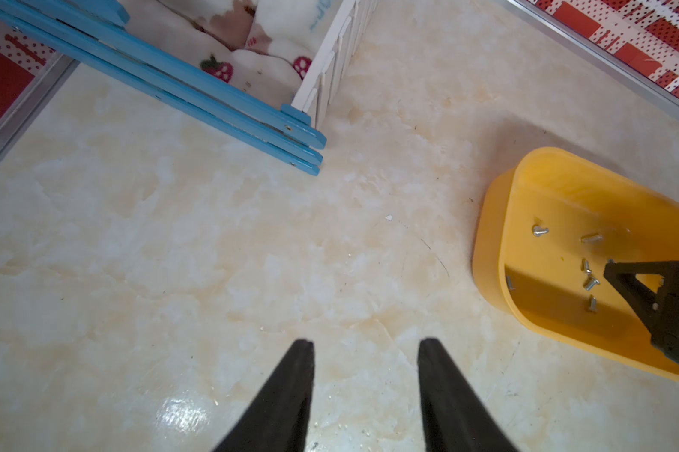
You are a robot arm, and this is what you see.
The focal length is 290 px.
Operator: how much further does the gripper need to advance to be level with the yellow box near 557,192
I need it in centimetres.
Robot: 24.2 cm
Operator: left or right for the yellow box near 557,192
Robot: right
